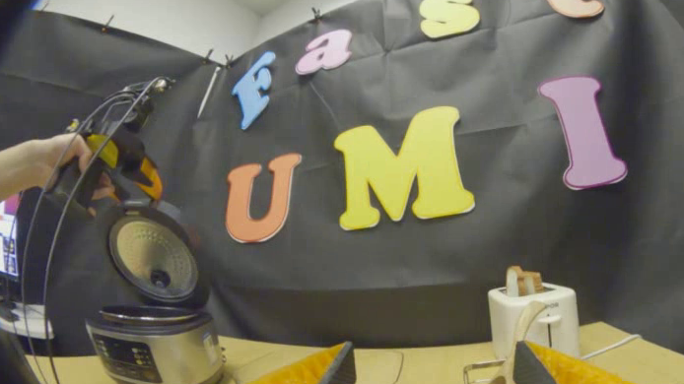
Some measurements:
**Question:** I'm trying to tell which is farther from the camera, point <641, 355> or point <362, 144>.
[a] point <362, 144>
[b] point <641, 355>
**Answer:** a

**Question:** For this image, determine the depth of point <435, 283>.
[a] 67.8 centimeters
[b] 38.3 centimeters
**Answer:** a

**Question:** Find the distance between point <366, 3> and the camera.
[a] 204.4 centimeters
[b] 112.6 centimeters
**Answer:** b

